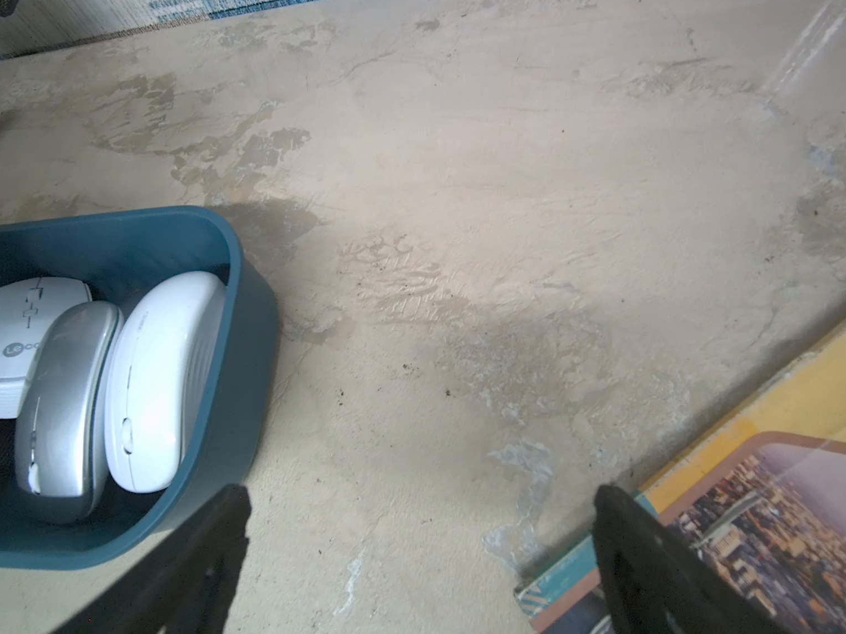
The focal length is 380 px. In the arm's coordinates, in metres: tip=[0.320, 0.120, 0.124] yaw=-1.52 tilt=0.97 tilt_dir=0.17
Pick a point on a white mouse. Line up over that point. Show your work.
White mouse: at (161, 359)
Spot straight below the gripper: (458, 515)
Gap right in the image ≈ -0.142 m
Gap up in the image ≈ 0.062 m
Image right, in the arm's axes = (cos(yaw), sin(yaw)) = (cos(-1.52), sin(-1.52)) = (0.051, -0.999)
Image up, in the arm's axes = (-sin(yaw), cos(yaw)) = (0.999, 0.051)
Move = gap right * image right + gap up * image up = -0.142 * (0.051, -0.999) + 0.062 * (0.999, 0.051) = (0.055, 0.145) m
Goal = tip + move = (0.320, 0.120) + (0.055, 0.145) = (0.375, 0.265) m
Length of the move = sqrt(0.055^2 + 0.145^2) = 0.155 m
Lined up to begin with (within 0.02 m)? 0.155 >= 0.02, so no
